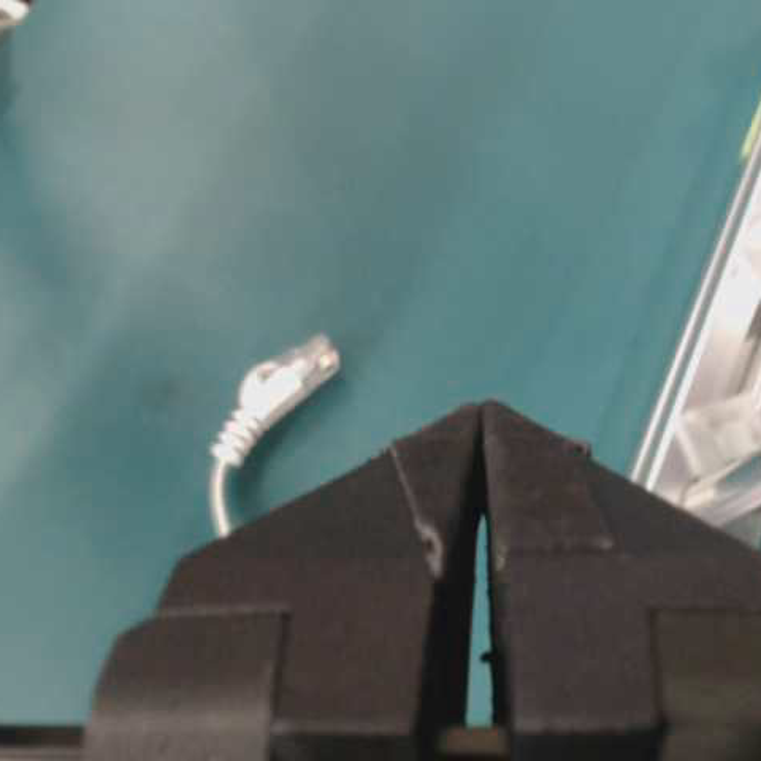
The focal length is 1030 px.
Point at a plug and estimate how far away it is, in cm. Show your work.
Pixel: (284, 381)
Edges: (208, 498), (316, 335)
Span in pixels = sqrt((316 - 208)^2 + (498 - 335)^2) = 196 px
Actual span ≈ 4.9 cm
Distance = focal length * actual span / span in pixels = 1030 * 4.9 / 196 = 25.8 cm
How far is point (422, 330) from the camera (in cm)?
27.7
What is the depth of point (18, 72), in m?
0.284
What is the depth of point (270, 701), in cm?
7.0
